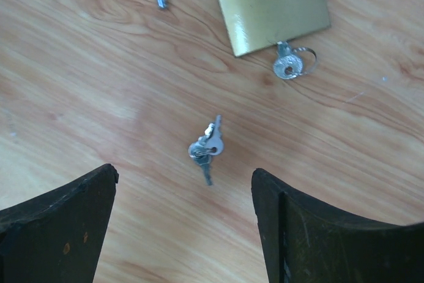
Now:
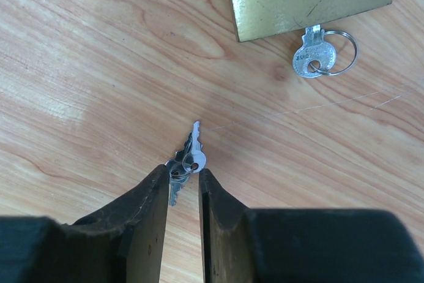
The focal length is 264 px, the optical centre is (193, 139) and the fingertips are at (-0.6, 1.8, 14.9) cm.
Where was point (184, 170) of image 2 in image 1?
[206, 153]
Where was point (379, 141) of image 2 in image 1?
[357, 130]
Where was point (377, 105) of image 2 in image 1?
[347, 99]
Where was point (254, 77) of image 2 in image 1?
[250, 83]
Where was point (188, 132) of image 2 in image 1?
[206, 125]
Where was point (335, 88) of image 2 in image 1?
[311, 88]
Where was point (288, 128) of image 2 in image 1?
[280, 120]
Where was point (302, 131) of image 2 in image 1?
[292, 122]
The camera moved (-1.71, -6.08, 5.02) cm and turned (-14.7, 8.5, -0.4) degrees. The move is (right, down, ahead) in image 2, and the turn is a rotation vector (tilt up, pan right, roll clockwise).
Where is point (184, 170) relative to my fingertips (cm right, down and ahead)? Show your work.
In image 1: (206, 153)
Lens distortion: small
Corrected for the turn = (206, 153) rotated by (14.7, -8.5, 0.4) degrees = (167, 84)
Disparity in y = 84 − 170 = -86 px
Pixels from centre = 84 − 139 = -55 px
Depth = (focal length × move down − pixels from centre × move ahead) / disparity = (264 × (-6.08) − (-55) × 5.02) / (-86) = (-1605.12 − (-276.1)) / (-86) = -1329.02 / (-86) = 15.5 cm
Right of the camera = (x − centre x) × depth / focal length = (184 − 193) × 15.5 / 264 = -0.5 cm
Down from the camera = (y − centre y) × depth / focal length = (170 − 139) × 15.5 / 264 = 1.8 cm
From the fingertips = (right, down, depth) − fingertips = (-0.5, 1.8, 15.5) − (-0.6, 1.8, 14.9) = (0.1, 0.0, 0.6) cm
Would the fingertips close on that exact spot? yes
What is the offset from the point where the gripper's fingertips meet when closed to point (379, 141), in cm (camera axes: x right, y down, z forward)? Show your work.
In image 1: (357, 130)
Lens distortion: small
Corrected for the turn = (357, 130) rotated by (14.7, -8.5, 0.4) degrees = (312, 64)
Disparity in y = 64 − 141 = -77 px
Pixels from centre = 64 − 139 = -75 px
Depth = (focal length × move down − pixels from centre × move ahead) / disparity = (264 × (-6.08) − (-75) × 5.02) / (-77) = (-1605.12 − (-376.5)) / (-77) = -1228.62 / (-77) = 16.0 cm
Right of the camera = (x − centre x) × depth / focal length = (379 − 193) × 16.0 / 264 = 11.3 cm
Down from the camera = (y − centre y) × depth / focal length = (141 − 139) × 16.0 / 264 = 0.1 cm
From the fingertips = (right, down, depth) − fingertips = (11.3, 0.1, 16.0) − (-0.6, 1.8, 14.9) = (11.9, -1.7, 1.1) cm
Would the fingertips close on that exact spot? no
